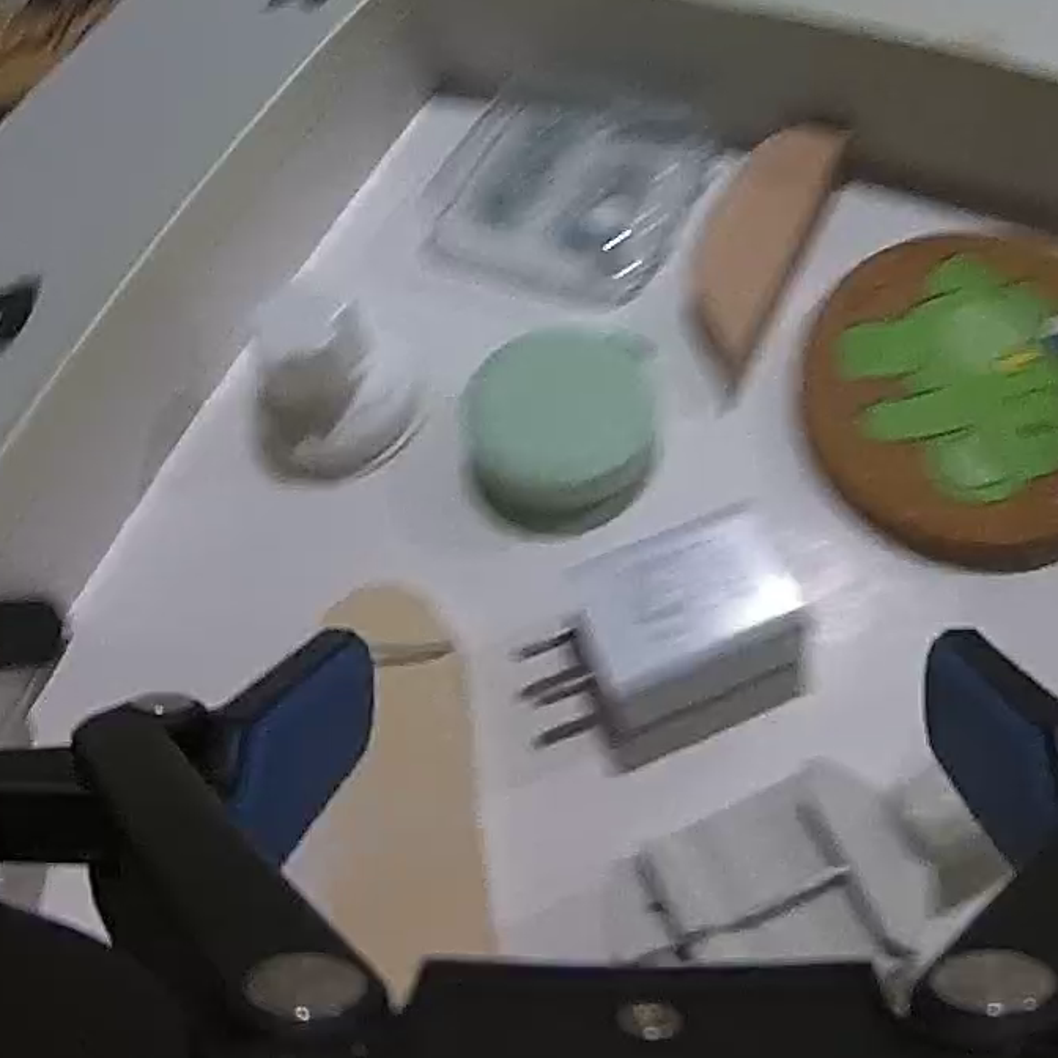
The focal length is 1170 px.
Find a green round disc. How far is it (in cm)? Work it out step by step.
Pixel: (558, 413)
Endpoints: (467, 441), (655, 414)
Span in the image = sqrt((655 - 467)**2 + (441 - 414)**2) = 190 px
Actual span ~ 4.8 cm
Distance = focal length * actual span / span in the image = 1170 * 4.8 / 190 = 29.6 cm
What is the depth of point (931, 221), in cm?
33.4
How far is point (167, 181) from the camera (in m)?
0.39
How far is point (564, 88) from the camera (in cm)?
37.1
